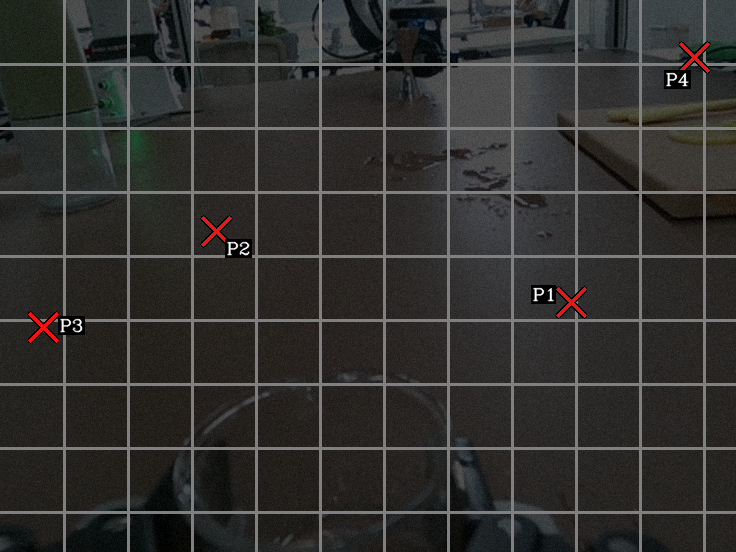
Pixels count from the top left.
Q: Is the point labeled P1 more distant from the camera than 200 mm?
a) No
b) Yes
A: b
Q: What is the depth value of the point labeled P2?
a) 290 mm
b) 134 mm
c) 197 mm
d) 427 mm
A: d
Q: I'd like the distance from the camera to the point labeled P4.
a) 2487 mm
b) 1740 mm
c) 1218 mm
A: c
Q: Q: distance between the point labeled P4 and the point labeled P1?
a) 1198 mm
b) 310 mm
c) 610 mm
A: a
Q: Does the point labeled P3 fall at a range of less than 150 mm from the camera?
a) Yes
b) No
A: b
